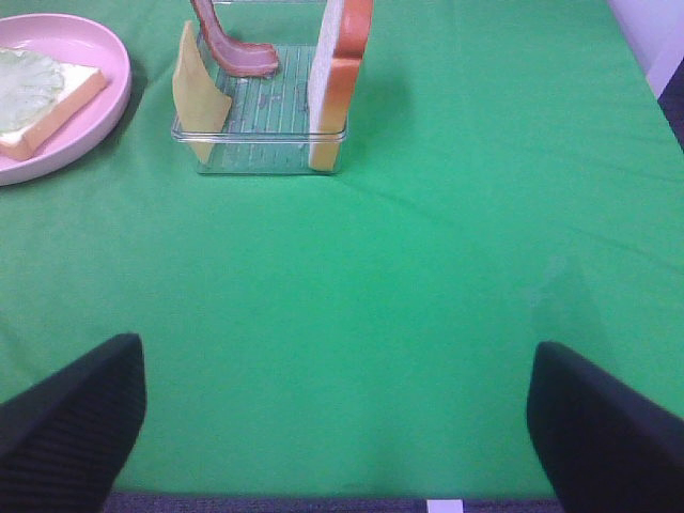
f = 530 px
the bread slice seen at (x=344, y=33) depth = 0.343 meters
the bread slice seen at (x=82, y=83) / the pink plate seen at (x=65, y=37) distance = 0.089 meters
